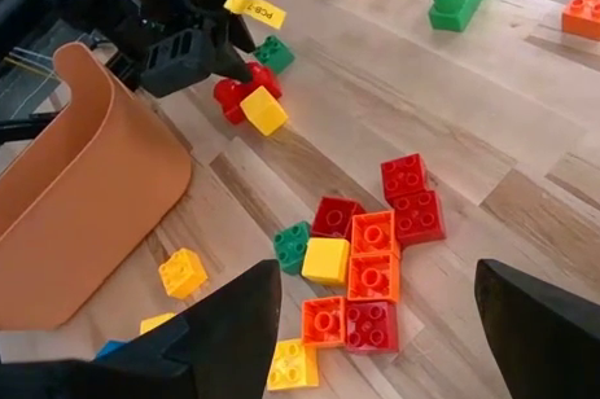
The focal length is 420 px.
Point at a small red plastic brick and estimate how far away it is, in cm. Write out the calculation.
Pixel: (371, 315)
Edges: (346, 327), (397, 327)
Size in the image = 397 − 346 = 51 px
True size ≈ 3.4 cm
Distance = focal length × true size / size in the image = 420 × 3.4 / 51 = 28.0 cm
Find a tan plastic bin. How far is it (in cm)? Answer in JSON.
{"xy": [26, 246], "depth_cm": 34.5}
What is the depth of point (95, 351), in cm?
40.4
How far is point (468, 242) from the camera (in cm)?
29.6
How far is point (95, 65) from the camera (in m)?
0.419
